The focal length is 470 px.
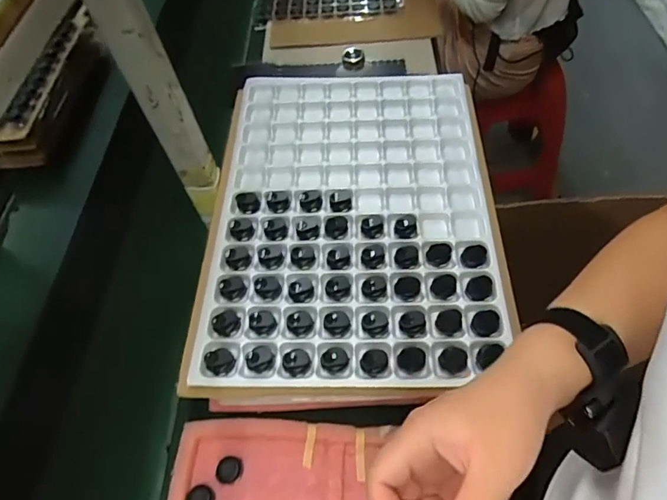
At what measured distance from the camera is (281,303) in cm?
57.0

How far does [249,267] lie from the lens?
596 mm

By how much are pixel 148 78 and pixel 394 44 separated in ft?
2.112

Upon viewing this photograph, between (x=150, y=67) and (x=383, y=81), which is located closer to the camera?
(x=150, y=67)

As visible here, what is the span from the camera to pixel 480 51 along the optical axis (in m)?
1.116

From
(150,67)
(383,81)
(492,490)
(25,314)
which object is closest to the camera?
(492,490)

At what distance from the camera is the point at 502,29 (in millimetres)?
1050

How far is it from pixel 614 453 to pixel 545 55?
108.1 centimetres

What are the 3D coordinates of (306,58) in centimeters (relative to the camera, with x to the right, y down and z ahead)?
(-6.0, -42.4, 103.7)

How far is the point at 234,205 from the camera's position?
0.656m

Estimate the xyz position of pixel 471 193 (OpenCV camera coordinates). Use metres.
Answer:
(0.192, -0.079, 0.649)

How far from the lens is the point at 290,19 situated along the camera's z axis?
3.609 ft

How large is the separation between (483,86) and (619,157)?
1.221 meters

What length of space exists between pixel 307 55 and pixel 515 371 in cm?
91.2

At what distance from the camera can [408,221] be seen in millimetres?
608

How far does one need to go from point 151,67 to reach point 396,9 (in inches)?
29.51

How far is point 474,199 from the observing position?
0.646 m

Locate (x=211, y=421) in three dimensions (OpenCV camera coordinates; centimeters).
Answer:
(-15.0, 20.9, 59.3)

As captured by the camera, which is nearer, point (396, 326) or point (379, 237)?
point (396, 326)

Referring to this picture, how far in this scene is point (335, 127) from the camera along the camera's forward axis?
2.365 ft

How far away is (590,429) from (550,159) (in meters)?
1.514

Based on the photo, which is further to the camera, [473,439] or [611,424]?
[611,424]

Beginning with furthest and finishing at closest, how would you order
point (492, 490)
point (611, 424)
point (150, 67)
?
point (150, 67)
point (611, 424)
point (492, 490)
